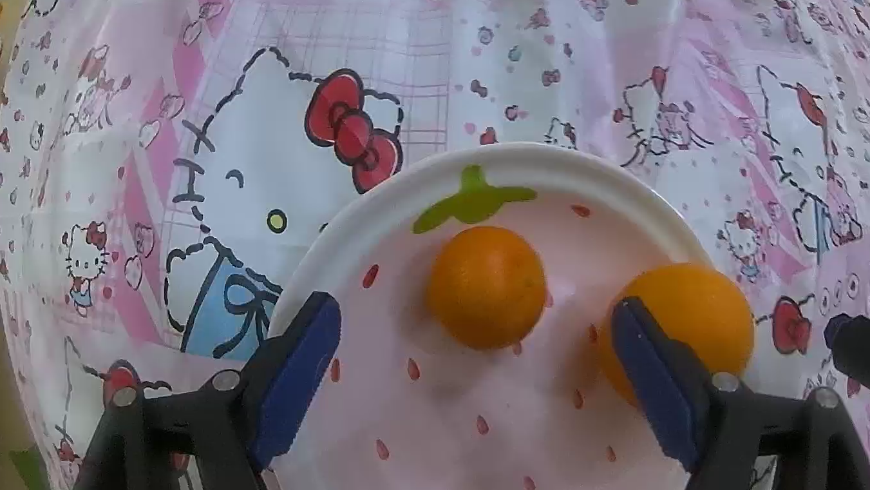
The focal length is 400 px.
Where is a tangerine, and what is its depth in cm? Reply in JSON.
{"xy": [488, 285], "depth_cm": 13.0}
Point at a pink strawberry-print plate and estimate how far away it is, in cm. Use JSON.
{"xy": [473, 483], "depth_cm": 13.0}
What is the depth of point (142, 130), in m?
0.12
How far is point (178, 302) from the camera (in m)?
0.11
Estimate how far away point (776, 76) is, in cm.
21.6
